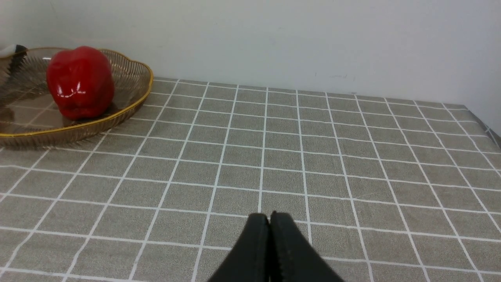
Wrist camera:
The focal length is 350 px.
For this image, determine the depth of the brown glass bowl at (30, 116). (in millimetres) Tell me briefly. The brown glass bowl at (30, 116) lies at roughly 438 millimeters from the camera.
